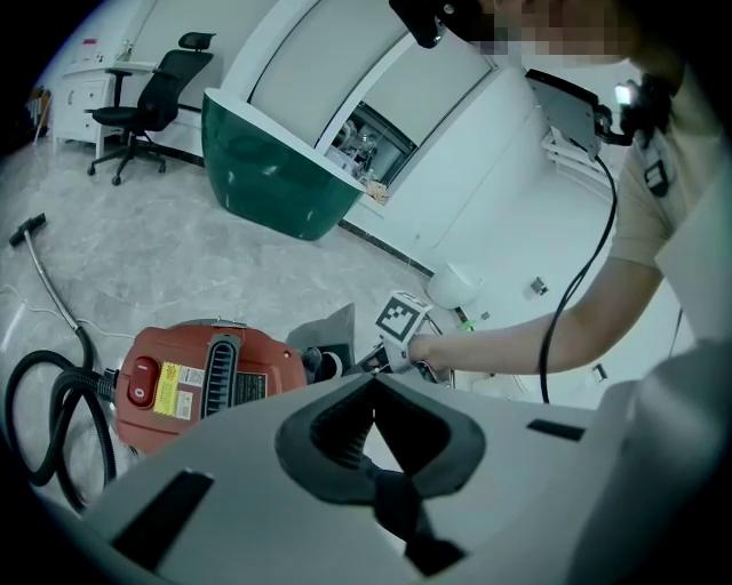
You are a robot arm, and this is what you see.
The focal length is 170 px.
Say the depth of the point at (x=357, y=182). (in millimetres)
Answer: The depth is 1242 millimetres.
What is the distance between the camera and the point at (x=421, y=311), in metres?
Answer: I'd estimate 0.245 metres.
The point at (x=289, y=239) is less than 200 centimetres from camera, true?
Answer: Yes
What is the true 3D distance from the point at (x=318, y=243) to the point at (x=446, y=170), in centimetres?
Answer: 149.9 centimetres or so.
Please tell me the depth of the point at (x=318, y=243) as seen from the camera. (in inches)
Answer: That's 50.8 inches.
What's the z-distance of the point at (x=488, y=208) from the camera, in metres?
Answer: I'd say 1.853 metres.
